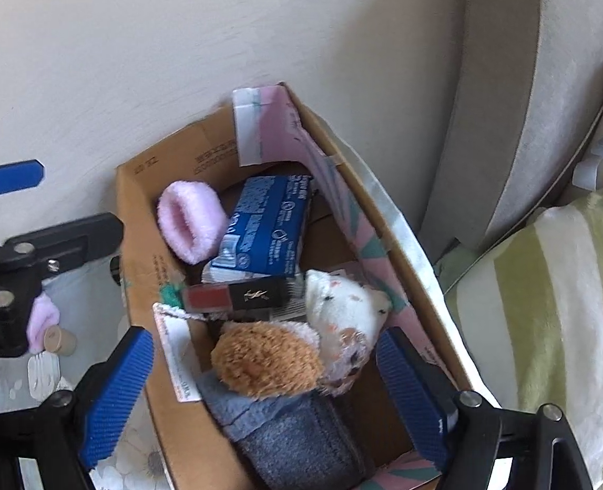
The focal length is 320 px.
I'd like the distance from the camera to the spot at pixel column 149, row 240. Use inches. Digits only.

8.8

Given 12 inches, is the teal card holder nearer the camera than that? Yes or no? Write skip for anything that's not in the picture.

skip

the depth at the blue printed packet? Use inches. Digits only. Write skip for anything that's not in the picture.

9.2

